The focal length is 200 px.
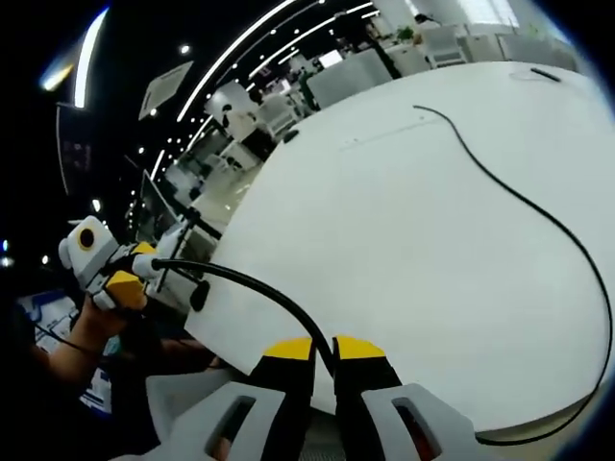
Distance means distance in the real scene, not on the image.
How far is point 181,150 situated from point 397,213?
21.992 feet

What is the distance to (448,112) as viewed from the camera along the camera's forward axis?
360 mm

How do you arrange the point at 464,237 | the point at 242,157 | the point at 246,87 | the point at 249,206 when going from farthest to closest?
the point at 246,87
the point at 242,157
the point at 249,206
the point at 464,237

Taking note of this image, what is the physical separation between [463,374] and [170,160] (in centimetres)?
694.2

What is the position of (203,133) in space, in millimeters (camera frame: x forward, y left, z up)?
(4834, 3403, 3158)

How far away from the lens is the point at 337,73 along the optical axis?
84.3cm

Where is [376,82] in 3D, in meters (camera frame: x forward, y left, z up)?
(0.798, -0.313, 0.822)

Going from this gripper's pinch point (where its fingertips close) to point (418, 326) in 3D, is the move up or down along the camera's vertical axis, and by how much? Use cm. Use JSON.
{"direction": "down", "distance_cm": 3.5}

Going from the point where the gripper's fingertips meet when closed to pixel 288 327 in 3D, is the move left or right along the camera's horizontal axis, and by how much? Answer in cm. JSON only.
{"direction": "left", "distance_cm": 4.7}

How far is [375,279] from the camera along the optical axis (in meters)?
0.260

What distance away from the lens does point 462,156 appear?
273mm

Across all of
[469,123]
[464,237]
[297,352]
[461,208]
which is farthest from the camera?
[469,123]

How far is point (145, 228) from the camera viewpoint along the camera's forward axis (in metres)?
3.755

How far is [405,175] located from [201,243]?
7.269 feet

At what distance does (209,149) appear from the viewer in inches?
193.13

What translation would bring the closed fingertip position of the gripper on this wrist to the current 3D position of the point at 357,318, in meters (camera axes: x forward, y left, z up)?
(0.115, -0.049, -0.039)

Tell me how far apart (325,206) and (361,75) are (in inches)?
35.99

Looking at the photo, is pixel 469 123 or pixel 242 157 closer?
pixel 469 123

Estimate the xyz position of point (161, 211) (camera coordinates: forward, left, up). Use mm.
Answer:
(590, 572, 101)

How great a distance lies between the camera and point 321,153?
601 millimetres

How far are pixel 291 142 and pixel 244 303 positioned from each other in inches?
30.67

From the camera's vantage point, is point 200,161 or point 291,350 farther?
point 200,161

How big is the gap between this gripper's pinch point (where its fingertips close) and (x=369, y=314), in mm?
130

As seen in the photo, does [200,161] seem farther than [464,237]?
Yes

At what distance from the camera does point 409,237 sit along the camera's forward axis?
26.2cm

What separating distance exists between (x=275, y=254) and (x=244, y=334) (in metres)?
0.179

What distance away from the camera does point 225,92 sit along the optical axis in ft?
14.022
